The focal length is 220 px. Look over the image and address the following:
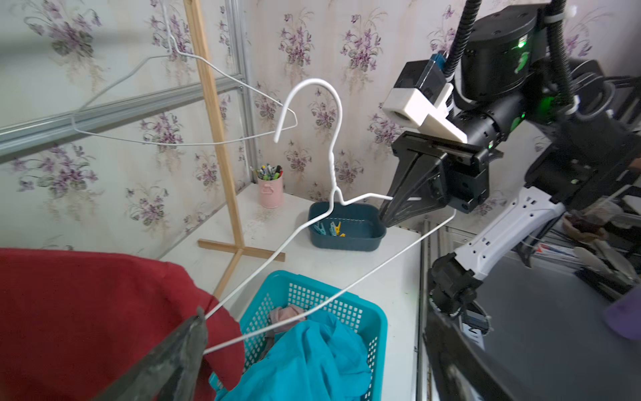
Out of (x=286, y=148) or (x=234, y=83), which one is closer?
(x=234, y=83)

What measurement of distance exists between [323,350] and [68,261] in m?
0.330

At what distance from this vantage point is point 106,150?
510 millimetres

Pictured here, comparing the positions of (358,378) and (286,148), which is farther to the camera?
(286,148)

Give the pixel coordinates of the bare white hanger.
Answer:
[332,166]

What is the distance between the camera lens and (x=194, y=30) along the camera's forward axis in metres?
0.393

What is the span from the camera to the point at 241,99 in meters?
0.856

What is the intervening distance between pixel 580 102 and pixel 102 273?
44.9cm

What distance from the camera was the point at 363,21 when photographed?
2.035 ft

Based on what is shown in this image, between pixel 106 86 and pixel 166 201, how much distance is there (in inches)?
11.86

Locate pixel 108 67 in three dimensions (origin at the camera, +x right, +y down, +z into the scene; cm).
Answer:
(-44.7, -26.2, 48.0)

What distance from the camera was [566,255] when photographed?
2.309ft

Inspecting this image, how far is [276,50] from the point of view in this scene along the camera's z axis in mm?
748

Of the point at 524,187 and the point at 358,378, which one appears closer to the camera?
the point at 358,378

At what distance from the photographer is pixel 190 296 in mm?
200

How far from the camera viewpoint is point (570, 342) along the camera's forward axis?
51.5cm

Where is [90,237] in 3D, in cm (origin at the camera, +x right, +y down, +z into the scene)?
(-51.3, 8.5, 50.9)

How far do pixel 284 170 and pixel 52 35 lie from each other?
2.254 ft
